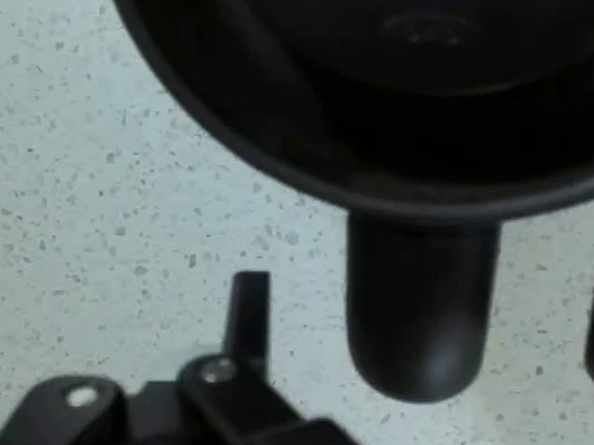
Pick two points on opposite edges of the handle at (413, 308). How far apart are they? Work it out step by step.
Real span: about 2.8 cm
Edge pixels: (346, 305), (488, 313)
Span in the image = sqrt((488 - 346)^2 + (313 - 305)^2) = 142 px
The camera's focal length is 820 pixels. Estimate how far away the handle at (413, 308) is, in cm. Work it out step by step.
Distance = focal length * real span / span in the image = 820 * 2.8 / 142 = 16.2 cm
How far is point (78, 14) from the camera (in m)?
0.33
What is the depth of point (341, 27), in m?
0.14
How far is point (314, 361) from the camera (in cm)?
33.5
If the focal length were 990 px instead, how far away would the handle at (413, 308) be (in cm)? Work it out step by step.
Distance = focal length * real span / span in the image = 990 * 2.8 / 142 = 19.5 cm
